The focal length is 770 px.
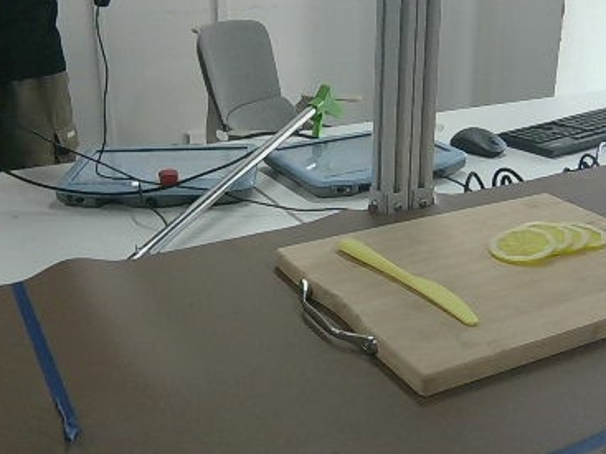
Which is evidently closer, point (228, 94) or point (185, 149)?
point (185, 149)

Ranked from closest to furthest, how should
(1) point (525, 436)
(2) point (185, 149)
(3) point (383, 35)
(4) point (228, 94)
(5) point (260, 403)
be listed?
(1) point (525, 436), (5) point (260, 403), (3) point (383, 35), (2) point (185, 149), (4) point (228, 94)

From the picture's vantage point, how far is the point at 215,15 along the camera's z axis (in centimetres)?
265.3

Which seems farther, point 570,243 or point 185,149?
point 185,149

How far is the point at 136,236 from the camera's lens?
104.5 cm

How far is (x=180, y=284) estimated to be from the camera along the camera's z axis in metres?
0.674

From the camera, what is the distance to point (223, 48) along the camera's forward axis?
2126mm

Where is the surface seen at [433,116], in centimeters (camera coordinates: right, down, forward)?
(13.6, -11.5, 79.4)

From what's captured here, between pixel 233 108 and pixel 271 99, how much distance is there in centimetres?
21.8

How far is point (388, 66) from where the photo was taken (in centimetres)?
75.7

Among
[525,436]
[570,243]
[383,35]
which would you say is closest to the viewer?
[525,436]

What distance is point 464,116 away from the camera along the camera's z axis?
5.395ft

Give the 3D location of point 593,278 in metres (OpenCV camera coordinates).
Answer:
(0.243, 0.043, 0.638)

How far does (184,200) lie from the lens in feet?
3.755

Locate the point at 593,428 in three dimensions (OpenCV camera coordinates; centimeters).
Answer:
(18.2, 12.6, 48.2)

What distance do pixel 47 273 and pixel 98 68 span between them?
198.1 cm

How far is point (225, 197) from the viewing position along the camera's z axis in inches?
44.78

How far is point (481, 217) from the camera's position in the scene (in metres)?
0.767

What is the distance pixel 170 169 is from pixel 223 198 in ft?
0.414

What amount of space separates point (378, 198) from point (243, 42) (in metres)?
1.524

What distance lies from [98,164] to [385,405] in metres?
0.856

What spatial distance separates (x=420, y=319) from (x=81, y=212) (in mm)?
700

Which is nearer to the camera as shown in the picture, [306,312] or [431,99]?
[306,312]
